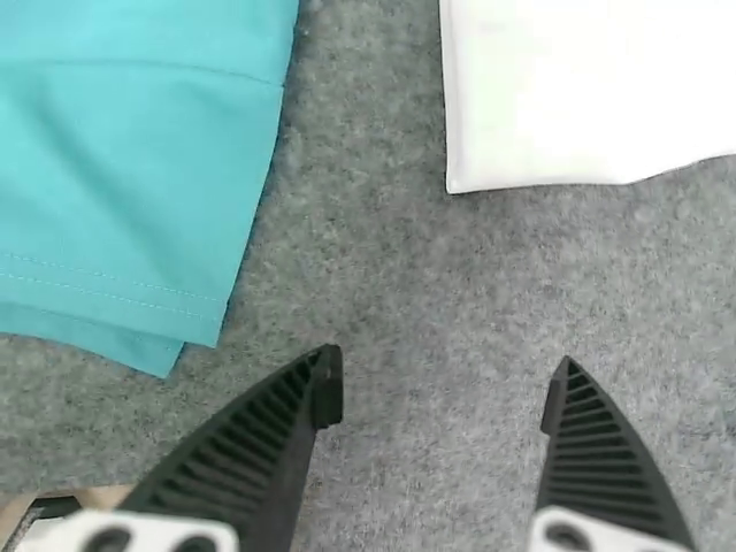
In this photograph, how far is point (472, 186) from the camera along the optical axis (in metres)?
0.21

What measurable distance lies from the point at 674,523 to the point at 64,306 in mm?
187

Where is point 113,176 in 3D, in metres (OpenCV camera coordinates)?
(-0.088, -0.033, 0.185)

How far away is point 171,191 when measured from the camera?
0.622ft

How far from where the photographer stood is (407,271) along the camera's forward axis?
0.22m

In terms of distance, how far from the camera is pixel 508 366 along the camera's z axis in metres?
0.23

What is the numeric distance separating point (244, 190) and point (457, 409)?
5.02 inches

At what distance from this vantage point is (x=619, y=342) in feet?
0.80

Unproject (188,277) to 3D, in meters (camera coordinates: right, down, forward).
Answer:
(-0.064, 0.003, 0.191)

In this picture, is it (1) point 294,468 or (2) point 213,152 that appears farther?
(2) point 213,152

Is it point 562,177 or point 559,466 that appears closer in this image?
point 559,466

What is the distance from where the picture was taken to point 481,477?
230mm

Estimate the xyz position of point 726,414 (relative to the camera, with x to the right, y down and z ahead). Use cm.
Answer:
(18.2, 7.2, 26.1)

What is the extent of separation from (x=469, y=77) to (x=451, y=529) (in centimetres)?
19.0

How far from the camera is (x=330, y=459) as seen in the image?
0.21 metres

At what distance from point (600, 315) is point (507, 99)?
107 mm

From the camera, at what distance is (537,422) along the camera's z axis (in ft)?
0.77

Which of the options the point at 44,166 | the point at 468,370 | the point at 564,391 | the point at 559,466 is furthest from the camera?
the point at 468,370

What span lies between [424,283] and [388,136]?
0.06 meters

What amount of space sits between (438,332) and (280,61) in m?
0.12

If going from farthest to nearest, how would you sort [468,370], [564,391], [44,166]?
[468,370]
[44,166]
[564,391]

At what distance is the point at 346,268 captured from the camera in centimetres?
20.9
